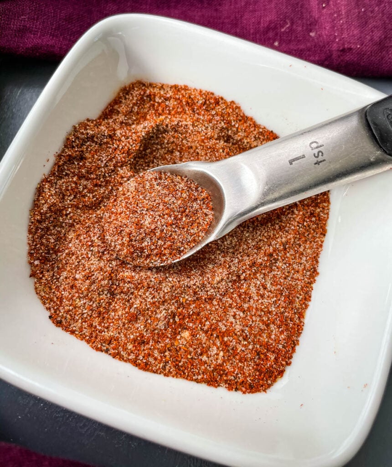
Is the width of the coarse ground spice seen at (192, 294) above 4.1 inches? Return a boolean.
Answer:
false
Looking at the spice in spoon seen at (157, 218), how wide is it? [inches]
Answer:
1.0 inches
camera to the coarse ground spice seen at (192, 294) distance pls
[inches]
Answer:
6.4 inches
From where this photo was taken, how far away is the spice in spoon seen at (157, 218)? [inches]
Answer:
6.3 inches
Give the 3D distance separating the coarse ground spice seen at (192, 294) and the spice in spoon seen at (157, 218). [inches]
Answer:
0.9 inches
